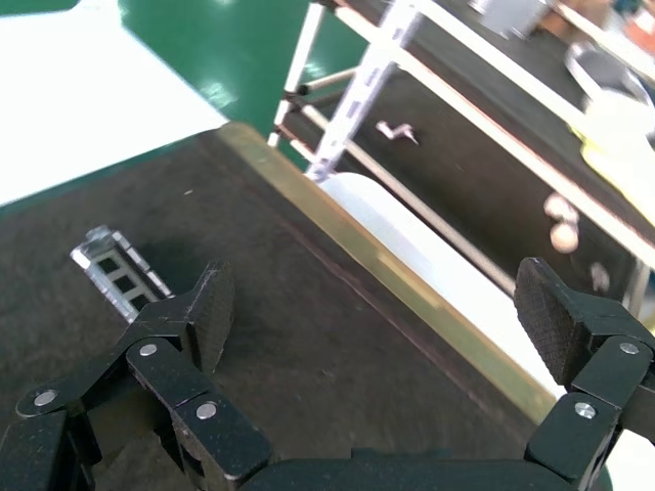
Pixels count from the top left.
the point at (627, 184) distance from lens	31 inches.
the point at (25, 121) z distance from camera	21 inches.
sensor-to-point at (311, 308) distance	15 inches.
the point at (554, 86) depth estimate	39 inches.
